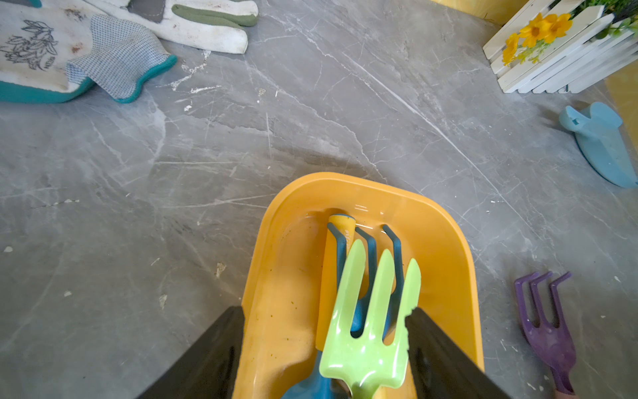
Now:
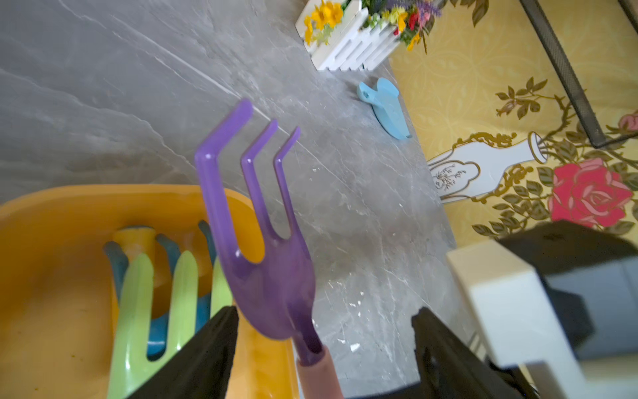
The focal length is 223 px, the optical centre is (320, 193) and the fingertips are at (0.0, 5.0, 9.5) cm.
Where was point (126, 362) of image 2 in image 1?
[337, 327]
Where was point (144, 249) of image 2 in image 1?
[351, 236]
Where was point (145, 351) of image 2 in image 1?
[350, 325]
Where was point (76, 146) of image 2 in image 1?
[312, 145]
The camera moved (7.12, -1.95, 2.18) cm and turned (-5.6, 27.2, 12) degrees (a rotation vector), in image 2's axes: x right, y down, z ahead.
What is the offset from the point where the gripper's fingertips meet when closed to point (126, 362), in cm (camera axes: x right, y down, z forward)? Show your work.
Match in image 1: (337, 327)
Lens distortion: small
With the camera's turn undone = (337, 327) rotated by (5.6, -27.2, -12) degrees = (256, 309)
Disparity in x = 256 - 126 = 130 px
Pixels from centre = 256 - 320 = -64 px
Depth = (focal length * move right - pixels from centre * move ahead) / disparity = (223 * 7.12 - (-64) * 2.18) / 130 = (1587.76 - (-139.52)) / 130 = 1727.28 / 130 = 13.3 cm
Right of the camera ≈ -11.6 cm
Down from the camera ≈ 9.5 cm
Offset = (right, down, depth) - fingertips = (-11.6, 9.5, 13.3) - (0.0, 5.0, 9.5) = (-11.6, 4.5, 3.8) cm
Between the fingers? no
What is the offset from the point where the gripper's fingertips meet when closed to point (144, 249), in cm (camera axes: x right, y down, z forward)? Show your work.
Match in image 1: (351, 236)
Lens distortion: small
With the camera's turn undone = (351, 236) rotated by (5.6, -27.2, -12) degrees = (249, 219)
Disparity in x = 249 - 144 = 105 px
Pixels from centre = 249 - 320 = -71 px
Depth = (focal length * move right - pixels from centre * move ahead) / disparity = (223 * 7.12 - (-71) * 2.18) / 105 = (1587.76 - (-154.78)) / 105 = 1742.54 / 105 = 16.6 cm
Right of the camera ≈ -13.2 cm
Down from the camera ≈ 4.0 cm
Offset = (right, down, depth) - fingertips = (-13.2, 4.0, 16.6) - (0.0, 5.0, 9.5) = (-13.2, -1.0, 7.1) cm
Between the fingers? no
